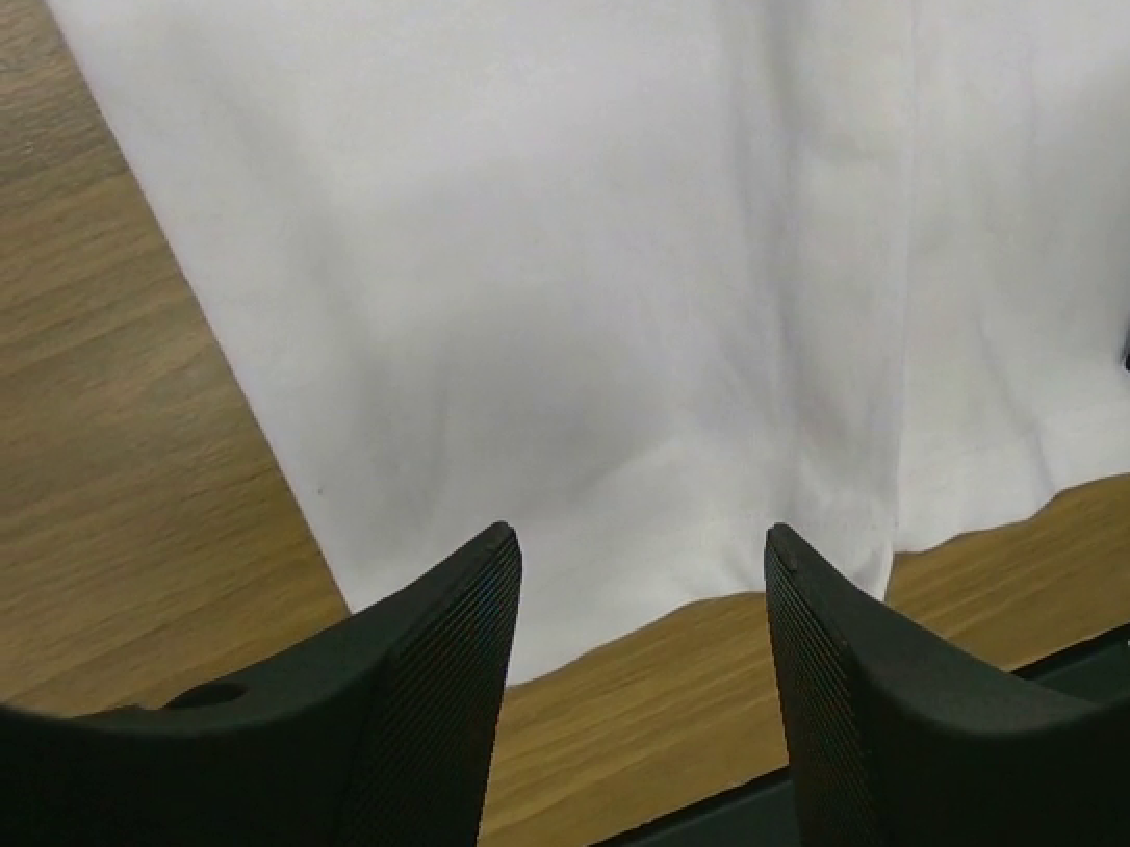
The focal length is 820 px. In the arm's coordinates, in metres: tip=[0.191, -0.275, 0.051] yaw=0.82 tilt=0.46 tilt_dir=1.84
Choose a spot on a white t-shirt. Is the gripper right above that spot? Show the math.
White t-shirt: pixel (646, 248)
Where the gripper would land: (599, 447)
Gap right in the picture ≈ 0.011 m
Gap up in the picture ≈ 0.044 m
Picture right, in the arm's axes = (cos(yaw), sin(yaw)) = (cos(0.82), sin(0.82)) = (0.682, 0.731)
Picture up, in the arm's axes = (-sin(yaw), cos(yaw)) = (-0.731, 0.682)
Move = gap right × picture right + gap up × picture up = 0.011 × (0.682, 0.731) + 0.044 × (-0.731, 0.682) = (-0.025, 0.038) m
New position = tip + move = (0.191, -0.275) + (-0.025, 0.038) = (0.166, -0.237) m
Length of the move = √((-0.025)² + 0.038²) = 0.045 m
Lined up (within 0.02 m)? 0.045 ≥ 0.02, so no
